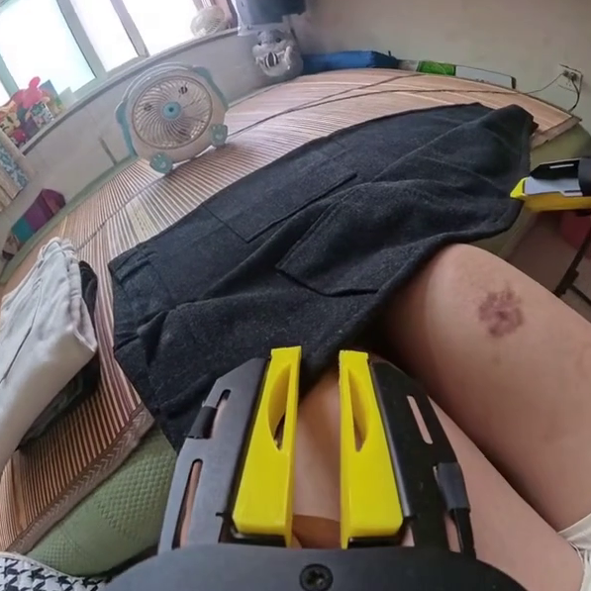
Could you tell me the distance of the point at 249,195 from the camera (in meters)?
0.534

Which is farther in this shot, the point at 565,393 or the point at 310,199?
the point at 310,199

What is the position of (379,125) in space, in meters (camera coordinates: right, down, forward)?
(0.196, -0.442, 0.639)

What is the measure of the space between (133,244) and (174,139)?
17.84 inches

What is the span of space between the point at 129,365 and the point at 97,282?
1.123 ft

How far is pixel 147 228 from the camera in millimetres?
604

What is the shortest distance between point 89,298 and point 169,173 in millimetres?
544

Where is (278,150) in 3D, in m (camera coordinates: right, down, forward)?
(-0.047, -0.368, 0.680)

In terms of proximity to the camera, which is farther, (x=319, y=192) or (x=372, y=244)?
(x=319, y=192)

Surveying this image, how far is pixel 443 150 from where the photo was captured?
0.451m

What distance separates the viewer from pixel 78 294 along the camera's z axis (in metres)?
0.375

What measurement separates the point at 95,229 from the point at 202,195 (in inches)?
18.92

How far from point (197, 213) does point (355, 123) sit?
486 mm

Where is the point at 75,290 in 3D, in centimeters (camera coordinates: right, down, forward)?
(-35.1, -3.0, 37.8)

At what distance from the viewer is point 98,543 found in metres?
0.225

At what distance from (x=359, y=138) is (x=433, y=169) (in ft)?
0.838

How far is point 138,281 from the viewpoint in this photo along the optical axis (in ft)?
1.422

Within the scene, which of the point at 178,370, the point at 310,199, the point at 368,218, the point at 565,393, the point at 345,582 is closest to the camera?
the point at 345,582

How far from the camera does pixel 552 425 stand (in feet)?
0.429

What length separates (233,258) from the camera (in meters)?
0.420

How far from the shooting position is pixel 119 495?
25.7 centimetres

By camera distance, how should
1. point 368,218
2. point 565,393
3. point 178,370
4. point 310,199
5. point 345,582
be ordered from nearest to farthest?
point 345,582
point 565,393
point 178,370
point 368,218
point 310,199
